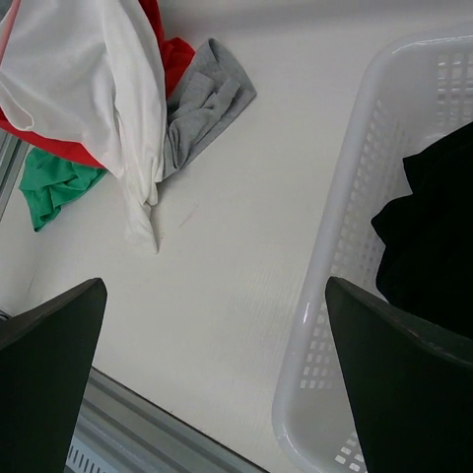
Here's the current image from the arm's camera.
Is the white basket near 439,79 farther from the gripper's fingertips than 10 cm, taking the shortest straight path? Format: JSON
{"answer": true}
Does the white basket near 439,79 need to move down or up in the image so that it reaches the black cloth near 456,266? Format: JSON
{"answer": "down"}
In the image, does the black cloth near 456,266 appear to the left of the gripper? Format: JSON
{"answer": false}
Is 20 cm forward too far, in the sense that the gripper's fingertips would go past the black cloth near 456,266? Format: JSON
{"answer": true}
